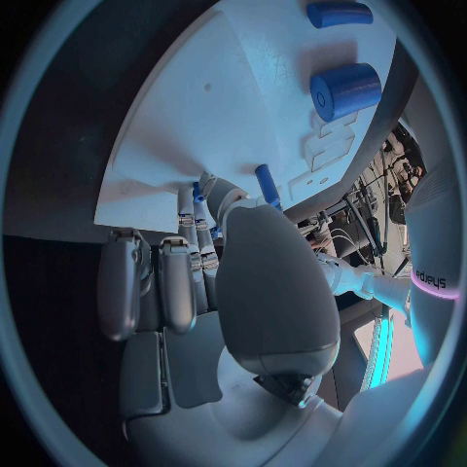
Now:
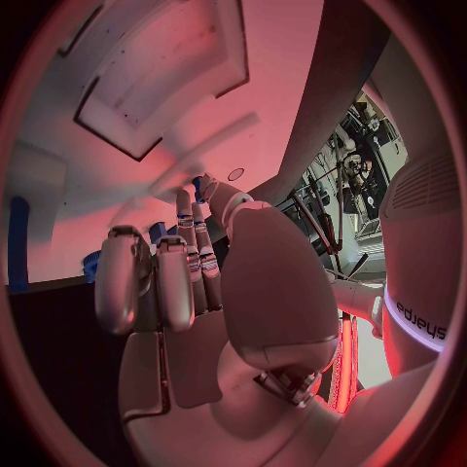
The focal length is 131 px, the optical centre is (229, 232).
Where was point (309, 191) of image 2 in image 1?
[360, 195]
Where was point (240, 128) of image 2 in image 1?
[334, 161]
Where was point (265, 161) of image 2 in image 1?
[336, 174]
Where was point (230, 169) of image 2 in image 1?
[322, 178]
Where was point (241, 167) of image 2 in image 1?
[327, 178]
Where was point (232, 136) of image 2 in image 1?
[330, 165]
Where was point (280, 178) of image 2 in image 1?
[340, 184]
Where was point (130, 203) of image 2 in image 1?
[278, 188]
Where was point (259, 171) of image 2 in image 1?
[331, 179]
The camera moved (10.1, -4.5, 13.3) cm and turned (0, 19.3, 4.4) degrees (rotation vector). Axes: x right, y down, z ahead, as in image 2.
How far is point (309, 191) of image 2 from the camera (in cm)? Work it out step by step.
Same point in image 1: (360, 195)
Lens distortion: too large to triangulate
Depth ≈ 72.5 cm
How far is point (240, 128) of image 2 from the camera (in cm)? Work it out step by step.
Same point in image 1: (334, 161)
Lens distortion: too large to triangulate
Depth ≈ 9.6 cm
